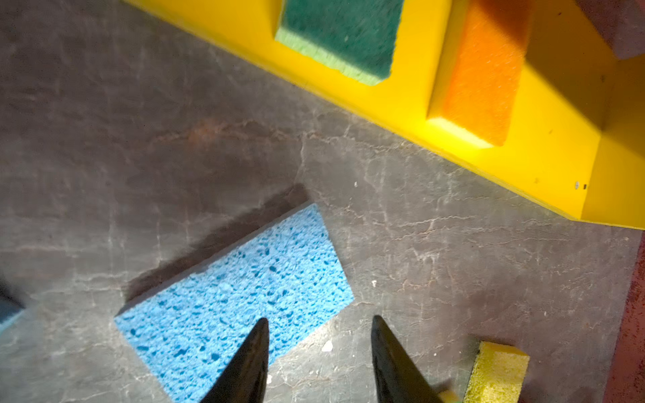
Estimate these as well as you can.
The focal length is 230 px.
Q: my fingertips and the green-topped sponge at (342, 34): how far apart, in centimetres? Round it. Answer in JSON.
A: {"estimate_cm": 14}
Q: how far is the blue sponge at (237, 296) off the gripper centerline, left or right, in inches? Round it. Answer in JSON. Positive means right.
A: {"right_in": -2}
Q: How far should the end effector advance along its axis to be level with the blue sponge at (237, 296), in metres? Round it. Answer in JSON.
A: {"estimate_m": 0.04}
